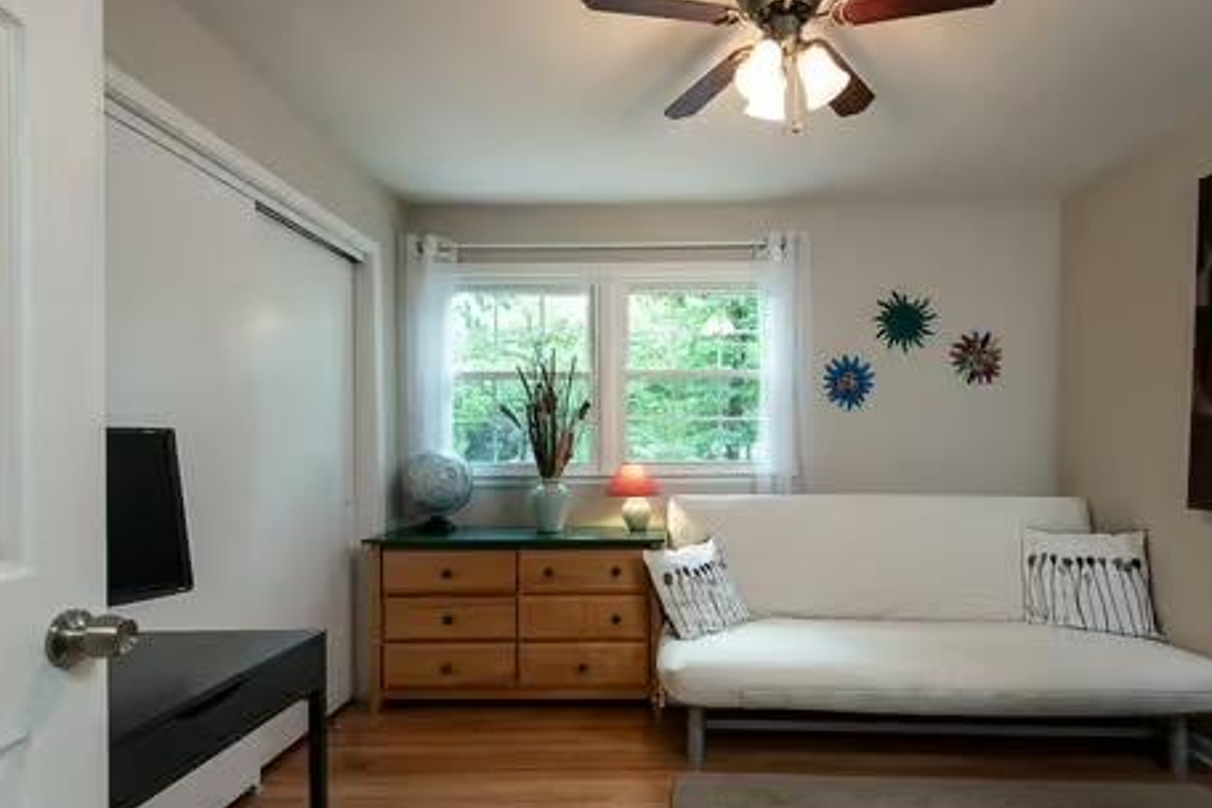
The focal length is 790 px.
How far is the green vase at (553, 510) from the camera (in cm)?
348.8
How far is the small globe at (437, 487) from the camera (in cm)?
354.5
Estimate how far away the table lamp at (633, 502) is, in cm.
360.7
